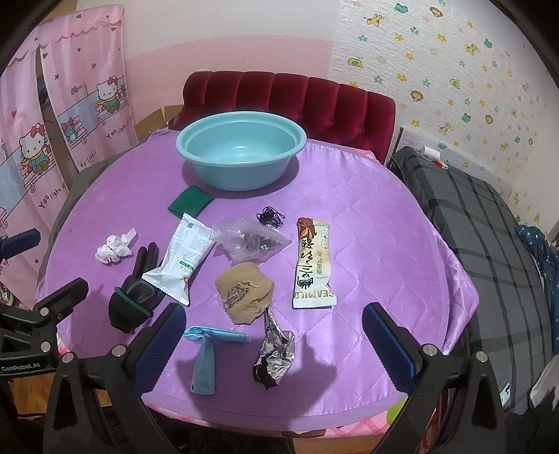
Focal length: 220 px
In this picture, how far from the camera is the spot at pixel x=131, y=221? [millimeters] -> 350
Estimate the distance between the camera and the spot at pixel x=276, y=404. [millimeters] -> 201
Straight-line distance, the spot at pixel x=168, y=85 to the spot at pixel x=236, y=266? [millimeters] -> 1504
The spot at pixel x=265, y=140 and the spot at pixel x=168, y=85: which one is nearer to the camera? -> spot at pixel x=265, y=140
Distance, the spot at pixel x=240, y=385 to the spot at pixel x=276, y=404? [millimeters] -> 49
